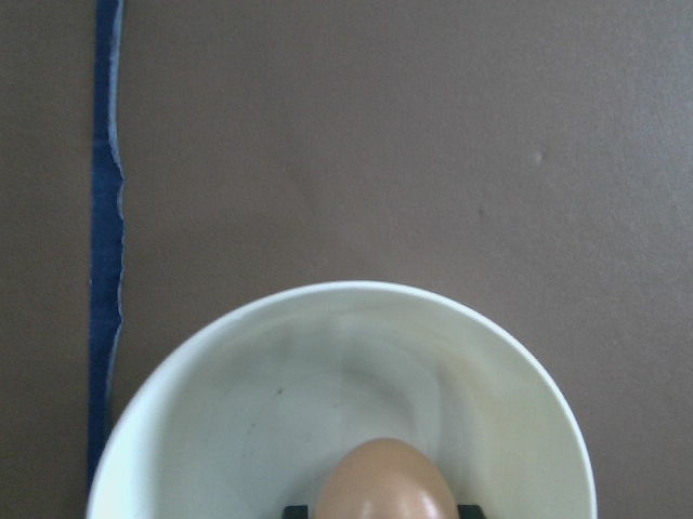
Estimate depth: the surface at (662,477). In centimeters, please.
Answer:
About 17.8 centimeters
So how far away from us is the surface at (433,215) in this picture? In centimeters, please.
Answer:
About 17.0 centimeters
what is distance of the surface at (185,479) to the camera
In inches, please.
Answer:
About 6.0 inches
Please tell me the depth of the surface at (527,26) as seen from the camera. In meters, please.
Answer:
About 0.174 meters
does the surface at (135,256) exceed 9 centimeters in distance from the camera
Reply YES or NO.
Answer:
YES
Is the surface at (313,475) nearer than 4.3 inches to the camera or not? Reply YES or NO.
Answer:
NO
